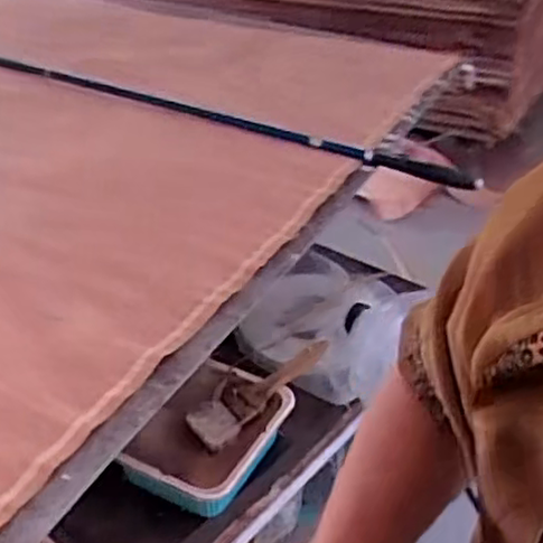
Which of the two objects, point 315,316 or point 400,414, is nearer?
point 400,414

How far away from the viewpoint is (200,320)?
80.9 centimetres

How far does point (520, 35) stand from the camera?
7.900 ft

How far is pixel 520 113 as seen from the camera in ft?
9.10

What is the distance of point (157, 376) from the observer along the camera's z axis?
73.6 centimetres

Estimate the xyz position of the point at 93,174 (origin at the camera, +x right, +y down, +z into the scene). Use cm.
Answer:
(-24.6, -13.4, 105.4)

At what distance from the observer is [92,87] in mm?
1301

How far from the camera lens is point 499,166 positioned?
2743 millimetres

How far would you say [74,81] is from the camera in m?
1.32

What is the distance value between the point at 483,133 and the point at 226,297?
1978 millimetres

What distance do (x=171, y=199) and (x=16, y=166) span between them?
0.27m

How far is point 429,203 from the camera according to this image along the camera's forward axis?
2498 mm

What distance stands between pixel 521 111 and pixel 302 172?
1.96m

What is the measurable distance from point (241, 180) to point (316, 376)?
297mm

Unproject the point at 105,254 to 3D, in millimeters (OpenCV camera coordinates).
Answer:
(-197, -20, 904)

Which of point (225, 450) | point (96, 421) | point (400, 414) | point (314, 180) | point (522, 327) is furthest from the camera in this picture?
point (314, 180)

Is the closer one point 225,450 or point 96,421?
point 96,421

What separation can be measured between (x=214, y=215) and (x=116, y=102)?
15.63 inches

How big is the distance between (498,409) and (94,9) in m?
1.49

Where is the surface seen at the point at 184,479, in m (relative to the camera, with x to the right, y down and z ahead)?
(-0.089, 0.211, 0.767)

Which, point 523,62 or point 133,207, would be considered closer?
point 133,207

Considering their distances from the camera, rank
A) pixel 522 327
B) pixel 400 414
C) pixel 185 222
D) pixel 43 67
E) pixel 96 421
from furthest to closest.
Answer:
pixel 43 67 > pixel 185 222 > pixel 96 421 > pixel 400 414 > pixel 522 327

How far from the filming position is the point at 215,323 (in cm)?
80.7
